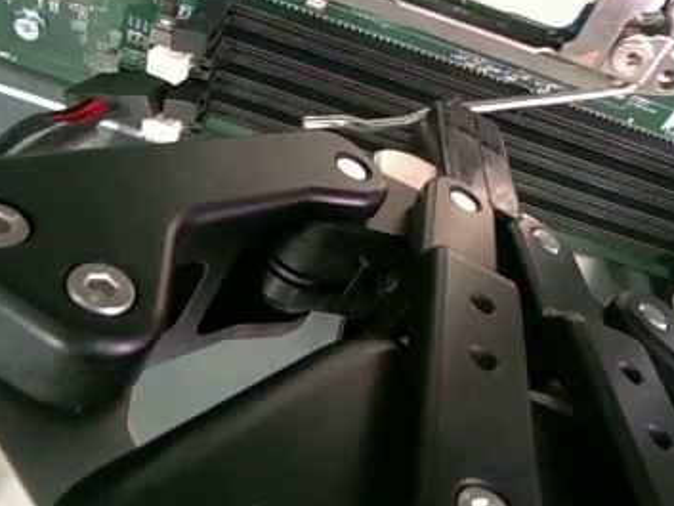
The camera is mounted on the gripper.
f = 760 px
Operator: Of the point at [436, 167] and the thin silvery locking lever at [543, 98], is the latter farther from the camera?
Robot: Yes
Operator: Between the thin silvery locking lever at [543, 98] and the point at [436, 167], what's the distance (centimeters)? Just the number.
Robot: 4.7
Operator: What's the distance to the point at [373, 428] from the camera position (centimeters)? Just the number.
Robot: 7.8
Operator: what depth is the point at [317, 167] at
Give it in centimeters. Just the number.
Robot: 10.9
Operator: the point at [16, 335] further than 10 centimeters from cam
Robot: No
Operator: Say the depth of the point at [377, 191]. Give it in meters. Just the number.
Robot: 0.112
